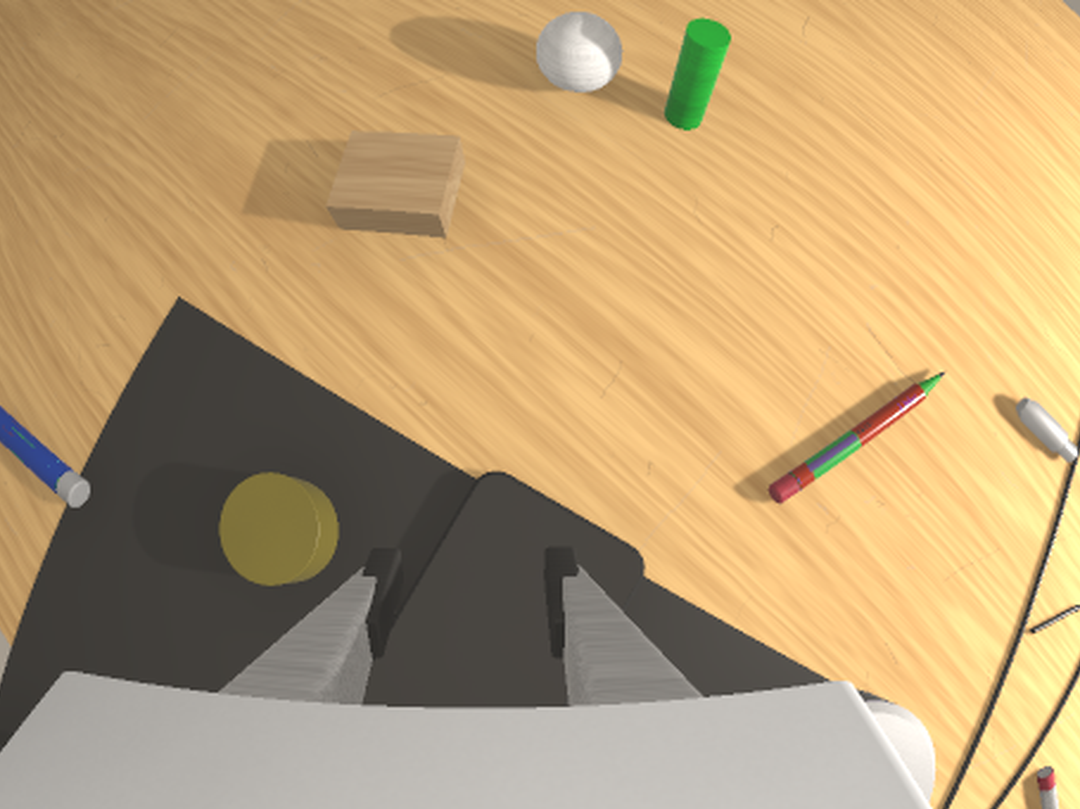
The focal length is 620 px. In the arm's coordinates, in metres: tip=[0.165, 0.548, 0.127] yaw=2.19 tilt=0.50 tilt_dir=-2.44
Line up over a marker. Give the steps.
Marker: pixel (34, 454)
Going straight down, the gripper lands at: (502, 554)
Error right in the image ≈ -0.240 m
Error up in the image ≈ 0.044 m
Image right, in the arm's axes = (cos(yaw), sin(yaw)) = (cos(2.19), sin(2.19)) = (-0.580, 0.814)
Image up, in the arm's axes = (-sin(yaw), cos(yaw)) = (-0.814, -0.580)
Move = error right · image right + error up · image up = -0.240 · (-0.580, 0.814) + 0.044 · (-0.814, -0.580) = (0.103, -0.221) m
Target = tip + move = (0.165, 0.548) + (0.103, -0.221) = (0.268, 0.327) m
Length of the move = √(0.103² + (-0.221)²) = 0.244 m
Lined up already (within 0.02 m)? 0.244 ≥ 0.02, so no
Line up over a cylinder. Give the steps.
Cylinder: pixel (278, 530)
Going straight down, the gripper lands at: (502, 554)
Error right in the image ≈ -0.087 m
Error up in the image ≈ 0.010 m
Image right, in the arm's axes = (cos(yaw), sin(yaw)) = (cos(2.19), sin(2.19)) = (-0.580, 0.814)
Image up, in the arm's axes = (-sin(yaw), cos(yaw)) = (-0.814, -0.580)
Move = error right · image right + error up · image up = -0.087 · (-0.580, 0.814) + 0.010 · (-0.814, -0.580) = (0.042, -0.077) m
Target = tip + move = (0.165, 0.548) + (0.042, -0.077) = (0.207, 0.471) m
Length of the move = √(0.042² + (-0.077)²) = 0.088 m
Lined up already (within 0.02 m)? 0.088 ≥ 0.02, so no
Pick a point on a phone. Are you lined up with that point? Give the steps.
Phone: pixel (494, 603)
Going straight down, the gripper lands at: (502, 554)
Error right in the image ≈ -0.003 m
Error up in the image ≈ -0.018 m
Image right, in the arm's axes = (cos(yaw), sin(yaw)) = (cos(2.19), sin(2.19)) = (-0.580, 0.814)
Image up, in the arm's axes = (-sin(yaw), cos(yaw)) = (-0.814, -0.580)
Move = error right · image right + error up · image up = -0.003 · (-0.580, 0.814) + (-0.018) · (-0.814, -0.580) = (0.016, 0.008) m
Target = tip + move = (0.165, 0.548) + (0.016, 0.008) = (0.181, 0.556) m
Length of the move = √(0.016² + 0.008²) = 0.018 m
Lined up (within 0.02 m)? 0.018 < 0.02, so yes
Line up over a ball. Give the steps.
Ball: pixel (580, 51)
Going straight down, the gripper lands at: (502, 554)
Error right in the image ≈ 0.039 m
Error up in the image ≈ 0.224 m
Image right, in the arm's axes = (cos(yaw), sin(yaw)) = (cos(2.19), sin(2.19)) = (-0.580, 0.814)
Image up, in the arm's axes = (-sin(yaw), cos(yaw)) = (-0.814, -0.580)
Move = error right · image right + error up · image up = 0.039 · (-0.580, 0.814) + 0.224 · (-0.814, -0.580) = (-0.205, -0.098) m
Target = tip + move = (0.165, 0.548) + (-0.205, -0.098) = (-0.040, 0.450) m
Length of the move = √((-0.205)² + (-0.098)²) = 0.227 m
Lined up already (within 0.02 m)? 0.227 ≥ 0.02, so no
